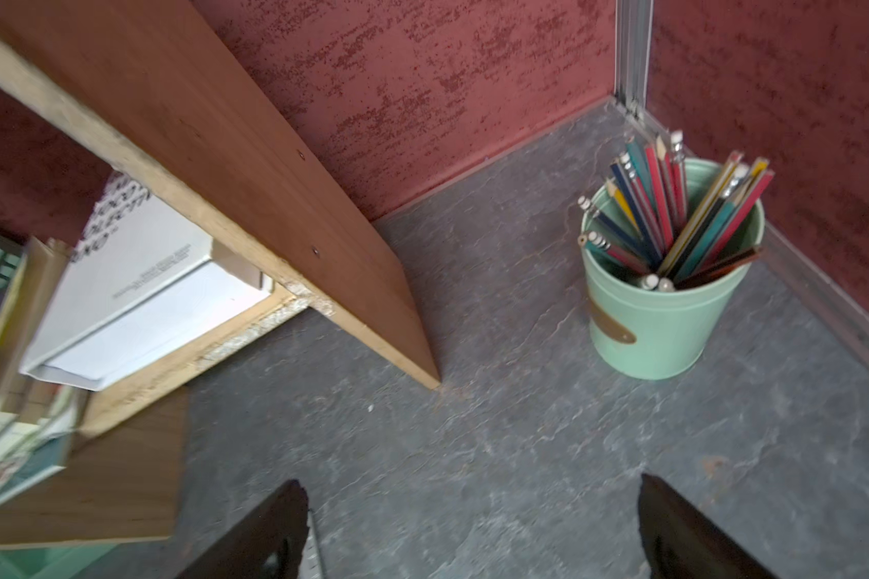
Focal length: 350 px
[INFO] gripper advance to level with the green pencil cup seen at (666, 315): 13.2 cm
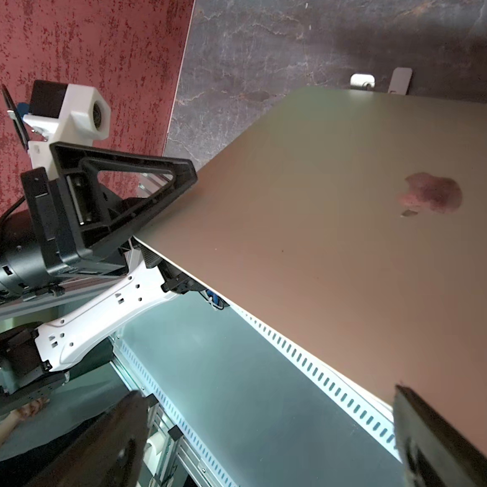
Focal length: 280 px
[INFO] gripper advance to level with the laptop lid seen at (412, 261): 5.6 cm
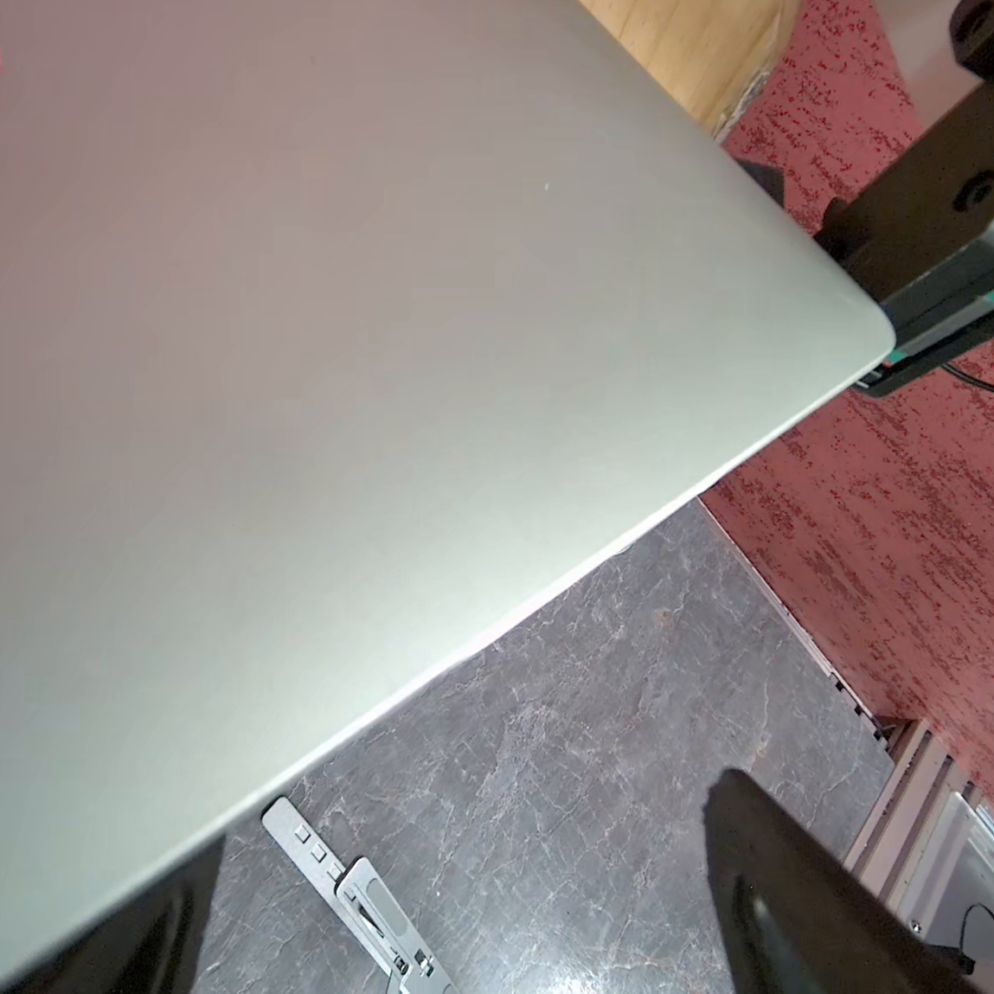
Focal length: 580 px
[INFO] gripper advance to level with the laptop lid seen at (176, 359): 2.3 cm
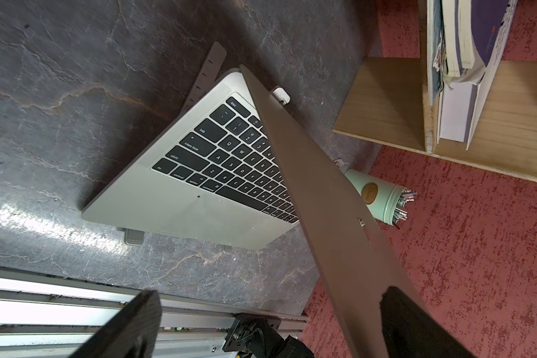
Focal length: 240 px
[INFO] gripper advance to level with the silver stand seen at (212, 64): 25.8 cm
